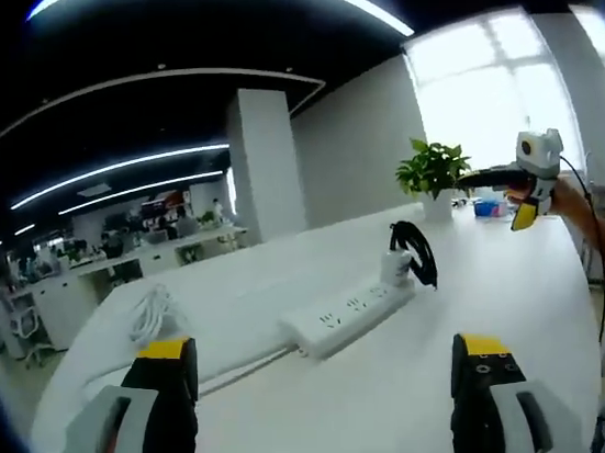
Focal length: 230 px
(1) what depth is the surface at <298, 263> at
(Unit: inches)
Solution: about 25.3 in
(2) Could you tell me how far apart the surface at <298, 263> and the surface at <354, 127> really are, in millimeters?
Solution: about 2723 mm
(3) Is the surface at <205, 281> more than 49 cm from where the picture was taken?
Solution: yes
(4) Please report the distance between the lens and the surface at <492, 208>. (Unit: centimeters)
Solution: about 69.9 cm
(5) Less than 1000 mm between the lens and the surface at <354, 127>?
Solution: no
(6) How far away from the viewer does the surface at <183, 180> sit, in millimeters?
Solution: about 4617 mm
